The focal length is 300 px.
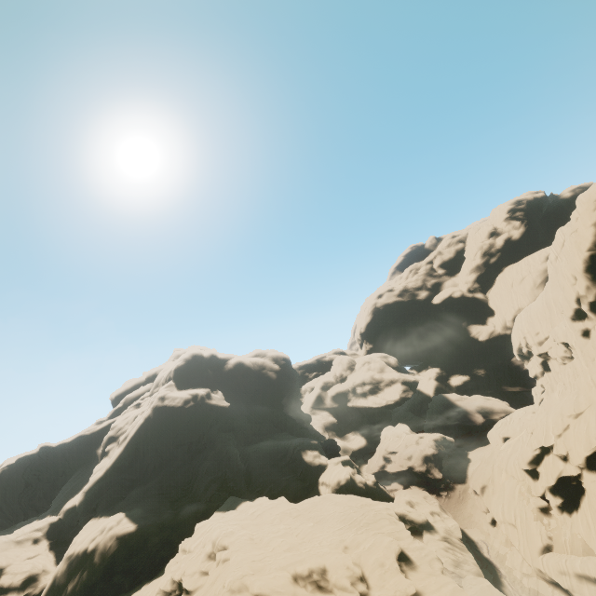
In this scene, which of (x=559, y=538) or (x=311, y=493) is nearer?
(x=559, y=538)

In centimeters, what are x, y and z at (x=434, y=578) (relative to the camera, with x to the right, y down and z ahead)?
(1185, 2439, 2589)

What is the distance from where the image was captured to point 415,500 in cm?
4419

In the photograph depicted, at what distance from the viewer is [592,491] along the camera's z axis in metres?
30.2

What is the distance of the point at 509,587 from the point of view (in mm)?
33469

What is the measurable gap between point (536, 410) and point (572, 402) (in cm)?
1981

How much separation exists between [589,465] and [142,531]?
170 ft

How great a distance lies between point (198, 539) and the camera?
32.7 meters

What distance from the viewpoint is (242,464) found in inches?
2012

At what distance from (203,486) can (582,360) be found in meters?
55.0

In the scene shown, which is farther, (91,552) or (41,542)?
(41,542)

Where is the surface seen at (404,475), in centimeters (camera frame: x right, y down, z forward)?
(2114, 3518, 5909)

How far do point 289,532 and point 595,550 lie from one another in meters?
30.3

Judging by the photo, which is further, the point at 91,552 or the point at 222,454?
the point at 222,454

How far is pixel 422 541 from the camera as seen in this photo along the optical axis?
120ft

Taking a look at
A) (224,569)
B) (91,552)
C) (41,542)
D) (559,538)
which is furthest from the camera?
(41,542)

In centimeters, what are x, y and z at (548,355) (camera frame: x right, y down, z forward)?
(4216, 966, 5025)

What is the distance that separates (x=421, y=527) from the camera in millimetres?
38312

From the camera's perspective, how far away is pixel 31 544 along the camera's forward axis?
3988cm

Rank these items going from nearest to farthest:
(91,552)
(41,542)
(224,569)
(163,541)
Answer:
(224,569) < (91,552) < (163,541) < (41,542)

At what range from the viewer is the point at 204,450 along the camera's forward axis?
5169cm

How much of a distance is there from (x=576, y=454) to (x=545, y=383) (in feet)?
94.3

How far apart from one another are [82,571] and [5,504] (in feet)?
118
